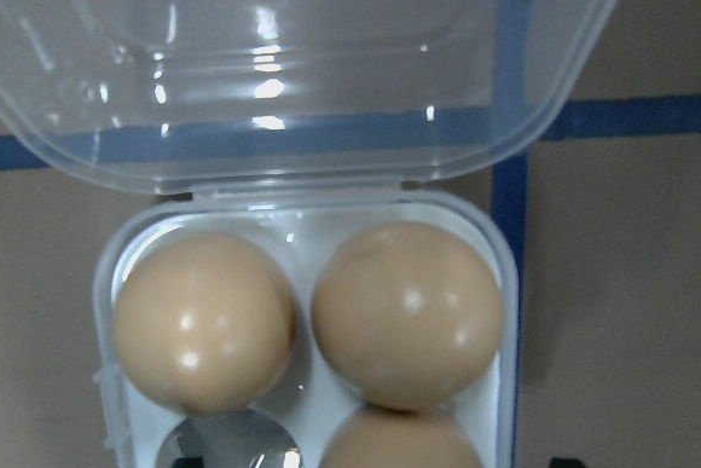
how wide the egg at [206, 308] is (centimeters)? Answer: 3.9
